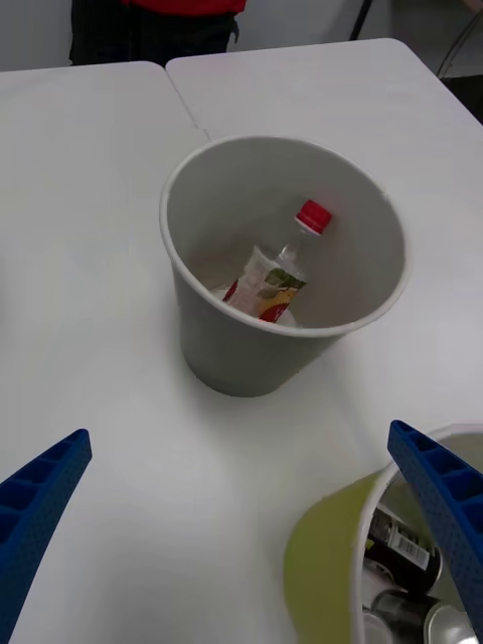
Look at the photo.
What distance is the can seen at column 401, row 554 from the camera at, in cm? Tell me briefly.
The can seen at column 401, row 554 has a depth from the camera of 37.1 cm.
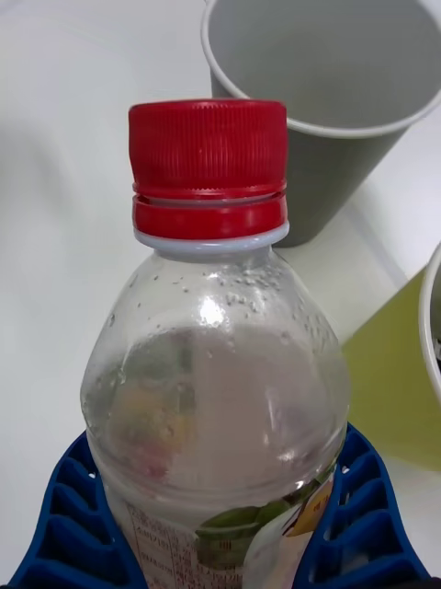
What distance is pixel column 34, row 300 from the camera at, in cm? Tell me briefly.
Pixel column 34, row 300 has a depth from the camera of 42.7 cm.
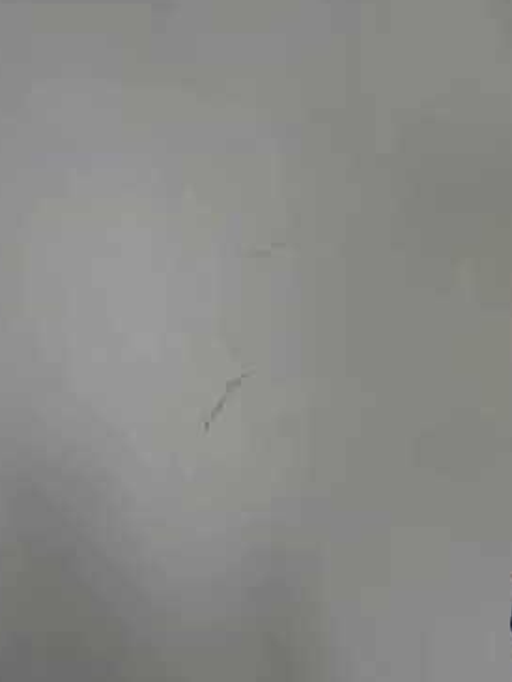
What distance is pixel column 187, row 58 from the camera at, in cm? Tell me briefly.
Pixel column 187, row 58 has a depth from the camera of 33.0 cm.
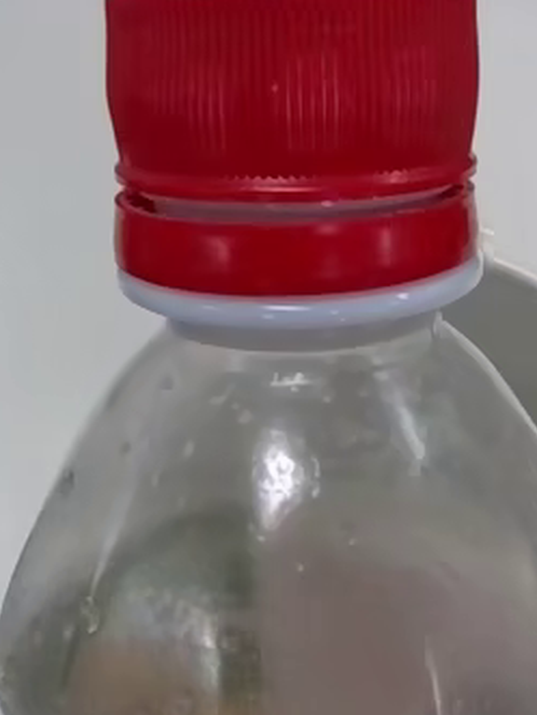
What distance is pixel column 102, row 93 from the camera at, in cm? Tell me briefly.
Pixel column 102, row 93 has a depth from the camera of 68.9 cm.
